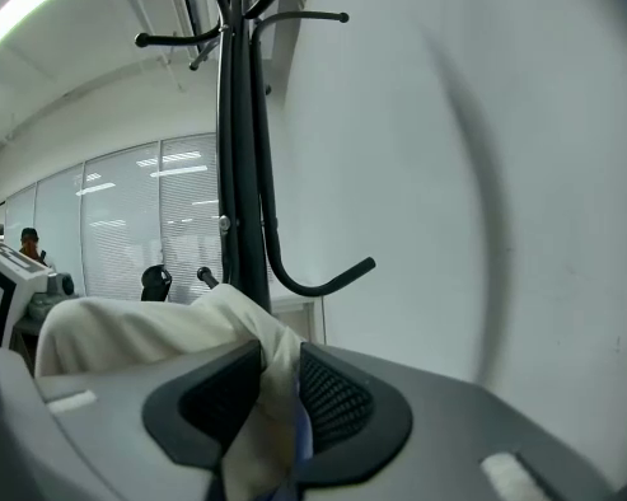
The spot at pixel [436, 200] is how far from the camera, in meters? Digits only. 0.408
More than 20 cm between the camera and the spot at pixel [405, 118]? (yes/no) Yes.
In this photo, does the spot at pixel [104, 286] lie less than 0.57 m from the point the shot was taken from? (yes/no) No.
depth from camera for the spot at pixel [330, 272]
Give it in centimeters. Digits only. 115.2
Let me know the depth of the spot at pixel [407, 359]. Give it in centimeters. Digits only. 52.5
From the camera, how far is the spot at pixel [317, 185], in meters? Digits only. 1.208
